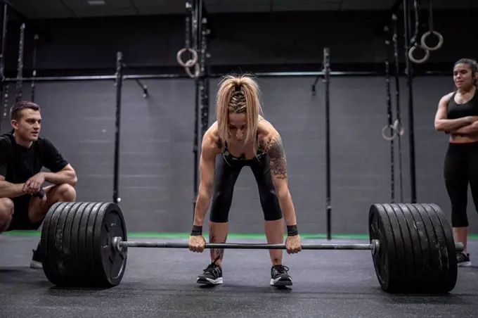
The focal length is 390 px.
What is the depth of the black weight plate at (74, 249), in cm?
184.0
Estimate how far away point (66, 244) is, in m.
1.842
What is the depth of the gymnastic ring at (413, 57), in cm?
348.2
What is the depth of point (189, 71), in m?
3.931
